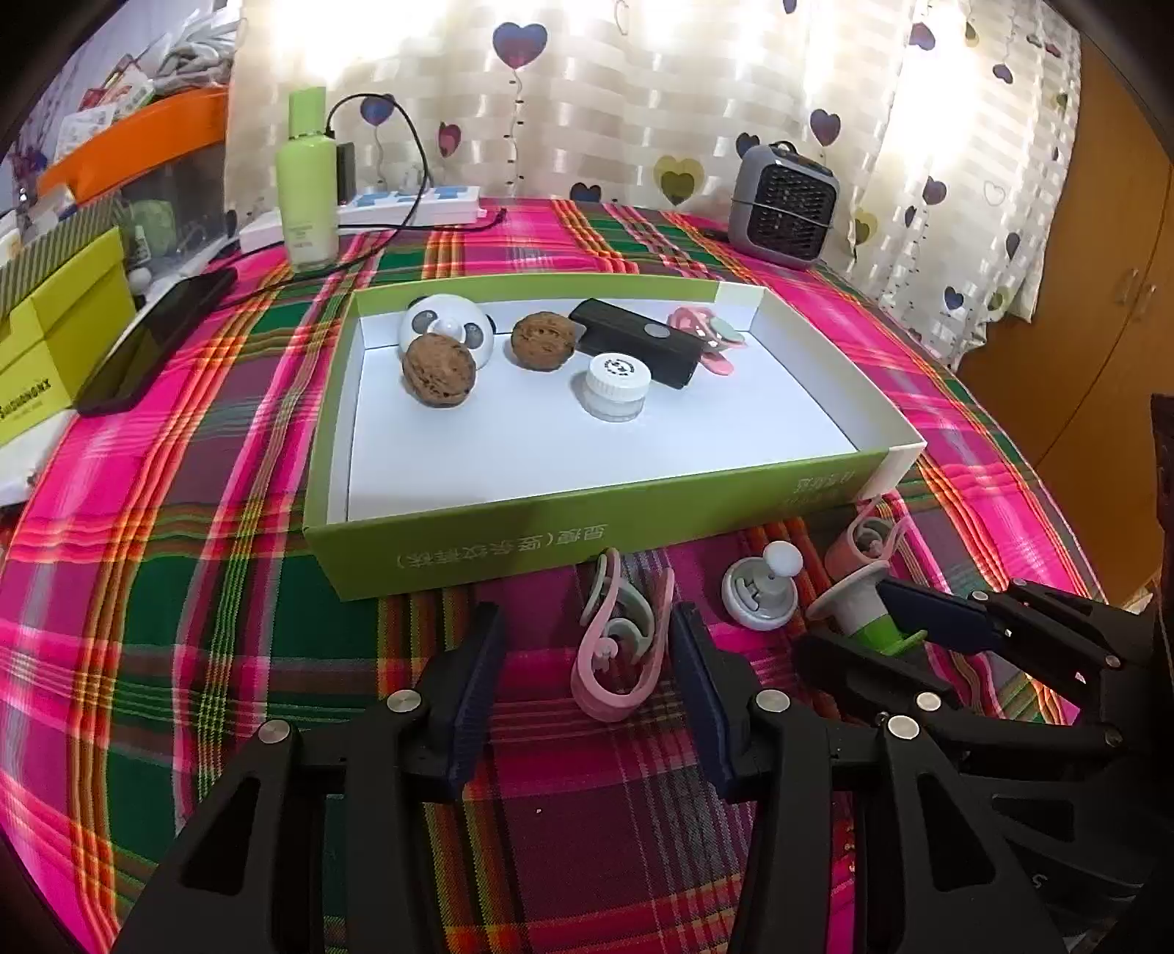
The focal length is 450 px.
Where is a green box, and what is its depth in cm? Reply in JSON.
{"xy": [511, 481], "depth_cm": 16.2}
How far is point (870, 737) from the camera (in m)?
0.064
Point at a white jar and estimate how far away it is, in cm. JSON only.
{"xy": [617, 382], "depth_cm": 17.7}
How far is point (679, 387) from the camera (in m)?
0.213
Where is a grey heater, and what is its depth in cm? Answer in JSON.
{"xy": [784, 197], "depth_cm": 35.8}
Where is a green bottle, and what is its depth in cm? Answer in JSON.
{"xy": [307, 170], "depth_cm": 21.4}
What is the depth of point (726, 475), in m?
0.127
